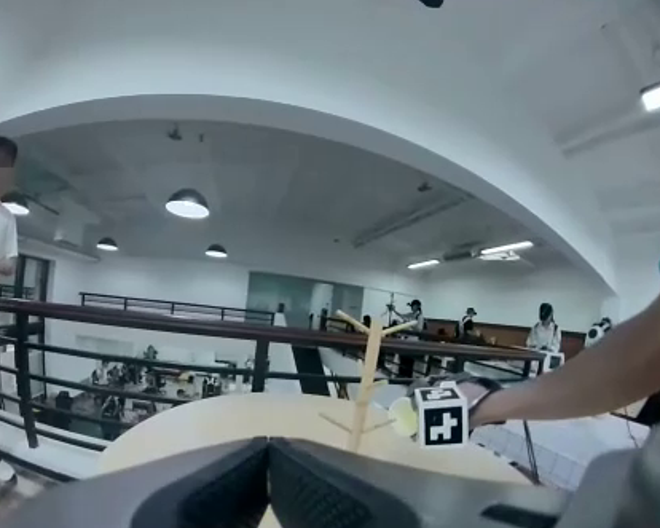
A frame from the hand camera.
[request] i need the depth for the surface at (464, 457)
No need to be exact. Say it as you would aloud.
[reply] Fifty-one centimetres
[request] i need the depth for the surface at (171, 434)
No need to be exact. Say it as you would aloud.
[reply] Thirty-seven centimetres
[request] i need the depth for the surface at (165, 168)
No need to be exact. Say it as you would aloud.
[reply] Three hundred twenty-three centimetres
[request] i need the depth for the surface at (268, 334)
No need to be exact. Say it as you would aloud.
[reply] One hundred two centimetres
